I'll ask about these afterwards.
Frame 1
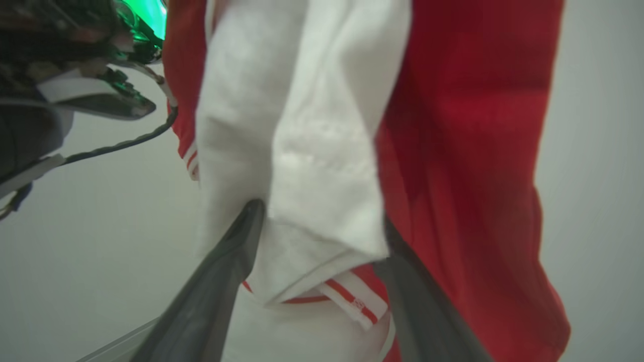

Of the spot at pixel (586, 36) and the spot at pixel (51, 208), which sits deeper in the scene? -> The spot at pixel (51, 208).
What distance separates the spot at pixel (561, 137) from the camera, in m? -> Around 0.339 m.
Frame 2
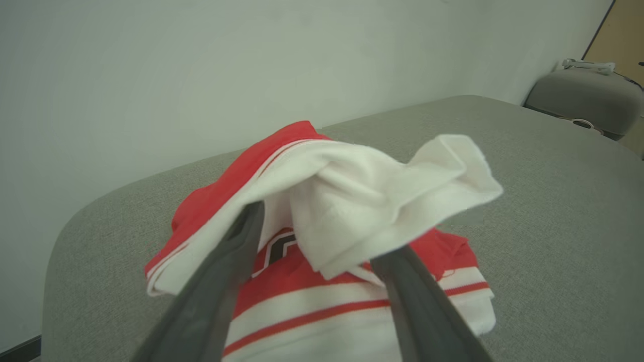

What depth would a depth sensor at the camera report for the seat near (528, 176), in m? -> Around 0.334 m.
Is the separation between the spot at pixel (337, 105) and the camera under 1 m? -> Yep.
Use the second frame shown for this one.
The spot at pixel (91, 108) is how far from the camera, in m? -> Around 0.296 m.
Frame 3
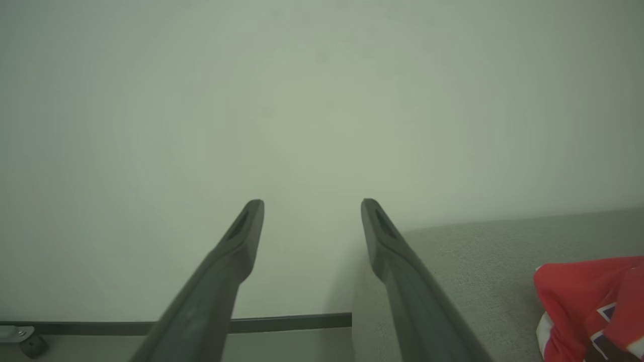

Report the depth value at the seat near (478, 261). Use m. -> Around 0.318 m.
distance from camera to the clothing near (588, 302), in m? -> Around 0.177 m.
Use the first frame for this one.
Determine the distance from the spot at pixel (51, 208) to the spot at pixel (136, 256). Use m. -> Around 0.176 m.
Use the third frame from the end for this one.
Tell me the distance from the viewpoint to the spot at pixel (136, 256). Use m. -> Around 0.532 m.
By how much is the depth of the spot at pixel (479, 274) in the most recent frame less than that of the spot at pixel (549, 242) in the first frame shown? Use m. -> 0.091 m.
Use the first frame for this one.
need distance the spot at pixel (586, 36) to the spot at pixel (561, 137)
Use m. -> Around 0.125 m.
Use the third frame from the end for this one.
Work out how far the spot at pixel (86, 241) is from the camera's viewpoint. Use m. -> Around 0.491 m.
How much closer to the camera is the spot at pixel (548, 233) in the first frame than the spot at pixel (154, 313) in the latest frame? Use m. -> 0.207 m.
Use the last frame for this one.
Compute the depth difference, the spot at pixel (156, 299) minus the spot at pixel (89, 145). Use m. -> Around 0.167 m.
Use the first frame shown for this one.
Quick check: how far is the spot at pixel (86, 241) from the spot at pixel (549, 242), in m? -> Around 0.849 m.
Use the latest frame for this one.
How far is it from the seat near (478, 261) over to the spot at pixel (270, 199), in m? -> Around 0.333 m.
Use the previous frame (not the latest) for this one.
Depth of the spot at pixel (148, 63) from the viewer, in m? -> Around 0.304 m.
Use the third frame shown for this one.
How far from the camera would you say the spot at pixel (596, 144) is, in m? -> Around 0.390 m.
